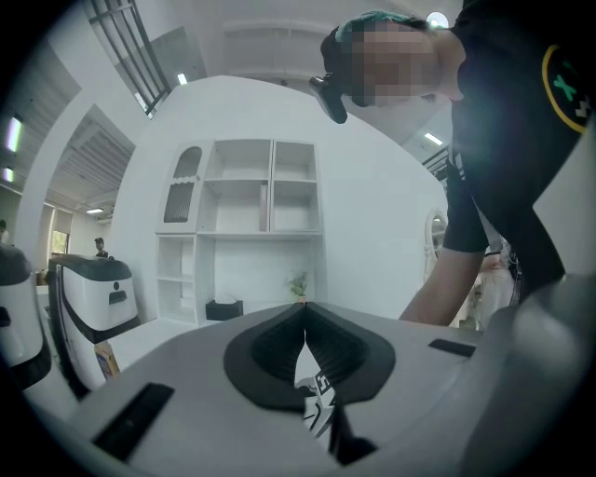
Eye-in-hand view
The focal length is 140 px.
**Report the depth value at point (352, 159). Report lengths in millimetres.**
1158

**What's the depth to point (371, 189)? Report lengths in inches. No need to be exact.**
45

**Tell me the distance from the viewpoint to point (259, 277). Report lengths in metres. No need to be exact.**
0.88

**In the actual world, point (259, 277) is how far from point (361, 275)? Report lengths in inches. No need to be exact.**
29

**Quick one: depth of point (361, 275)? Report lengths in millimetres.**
977

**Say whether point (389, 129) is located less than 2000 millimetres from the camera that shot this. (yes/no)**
no

